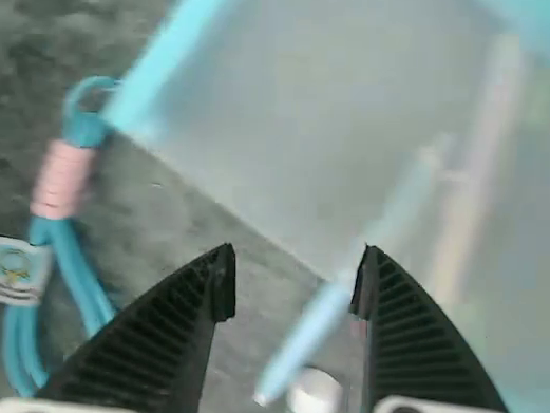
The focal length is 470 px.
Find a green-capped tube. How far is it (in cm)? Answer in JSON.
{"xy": [314, 397], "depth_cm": 21.6}
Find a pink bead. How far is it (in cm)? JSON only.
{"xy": [63, 175], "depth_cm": 19.3}
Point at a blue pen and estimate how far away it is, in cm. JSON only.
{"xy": [314, 338], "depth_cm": 21.5}
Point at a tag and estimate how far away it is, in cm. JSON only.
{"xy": [1, 268], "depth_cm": 20.5}
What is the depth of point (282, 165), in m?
0.194
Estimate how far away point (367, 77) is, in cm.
18.7
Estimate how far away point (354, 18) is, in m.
0.182
